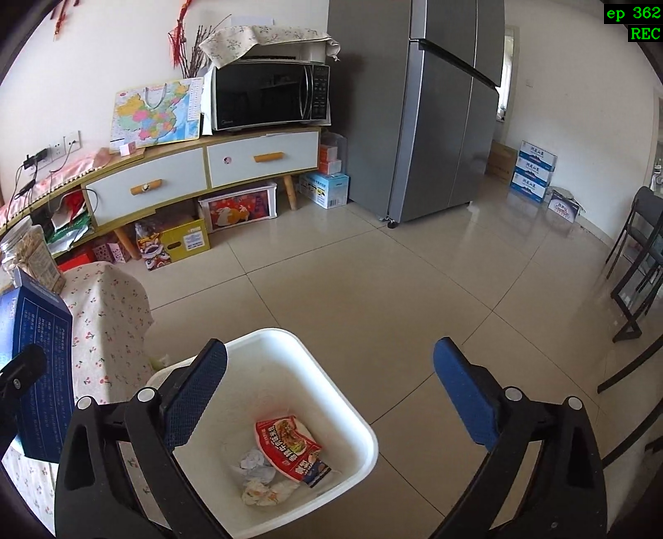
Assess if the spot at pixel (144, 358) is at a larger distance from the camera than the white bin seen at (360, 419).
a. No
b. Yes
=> b
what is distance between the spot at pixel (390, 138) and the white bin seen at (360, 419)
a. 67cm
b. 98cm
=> b
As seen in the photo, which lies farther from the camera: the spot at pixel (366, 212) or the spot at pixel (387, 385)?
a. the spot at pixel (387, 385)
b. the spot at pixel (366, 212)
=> b
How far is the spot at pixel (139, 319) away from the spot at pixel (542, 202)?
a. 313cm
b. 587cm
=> a
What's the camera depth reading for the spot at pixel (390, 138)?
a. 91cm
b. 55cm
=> a
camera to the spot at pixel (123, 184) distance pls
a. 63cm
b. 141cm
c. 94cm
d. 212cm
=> a
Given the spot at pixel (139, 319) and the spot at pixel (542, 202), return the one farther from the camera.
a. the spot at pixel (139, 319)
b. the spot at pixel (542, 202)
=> b
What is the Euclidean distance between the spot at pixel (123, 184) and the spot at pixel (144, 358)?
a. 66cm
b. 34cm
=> a
